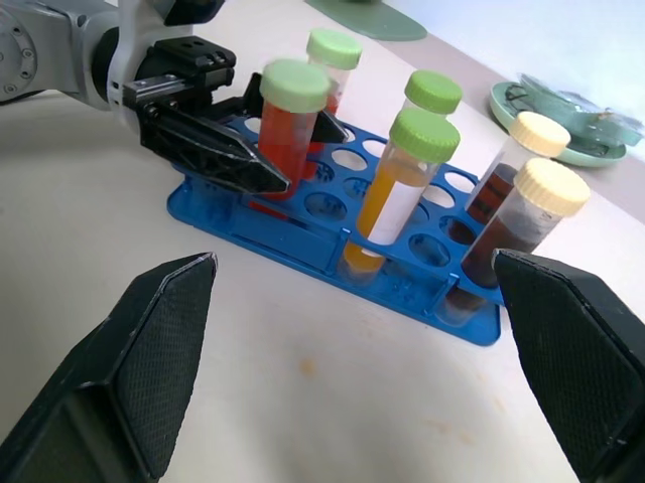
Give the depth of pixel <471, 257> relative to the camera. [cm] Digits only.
23.3

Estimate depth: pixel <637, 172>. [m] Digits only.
0.550

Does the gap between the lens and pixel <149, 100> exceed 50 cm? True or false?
false

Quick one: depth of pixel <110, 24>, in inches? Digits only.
8.9

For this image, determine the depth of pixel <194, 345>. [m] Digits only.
0.085

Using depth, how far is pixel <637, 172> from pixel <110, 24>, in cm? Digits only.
65.4

